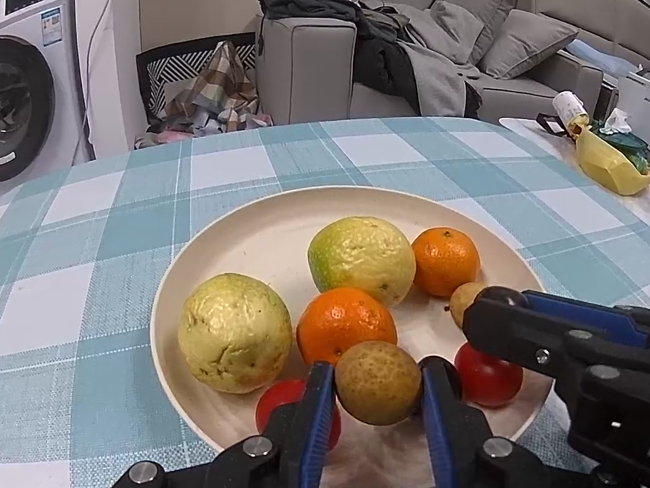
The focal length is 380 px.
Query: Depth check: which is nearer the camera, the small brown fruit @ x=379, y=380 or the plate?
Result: the small brown fruit
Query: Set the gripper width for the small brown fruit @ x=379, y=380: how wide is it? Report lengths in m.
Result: 0.026 meters
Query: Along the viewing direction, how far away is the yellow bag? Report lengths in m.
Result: 0.583 meters
